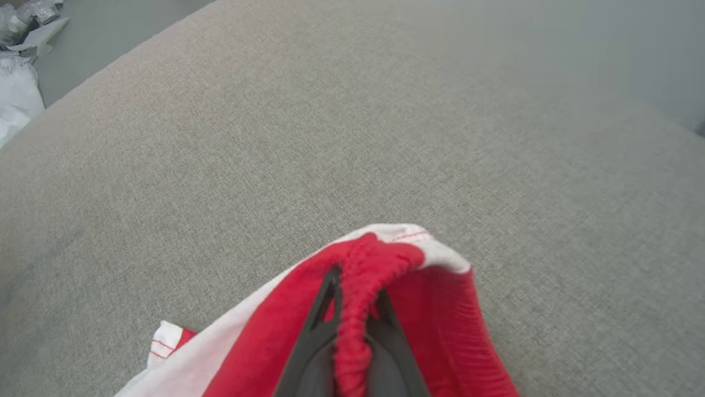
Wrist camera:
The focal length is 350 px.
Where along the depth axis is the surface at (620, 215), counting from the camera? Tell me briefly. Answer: Depth: 171 mm.
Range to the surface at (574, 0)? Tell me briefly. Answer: Maybe 474 mm.
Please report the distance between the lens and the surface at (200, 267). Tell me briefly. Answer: Depth: 198 mm.
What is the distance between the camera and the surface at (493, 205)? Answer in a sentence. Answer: I'd say 186 mm.
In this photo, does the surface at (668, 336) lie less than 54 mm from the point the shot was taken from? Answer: no
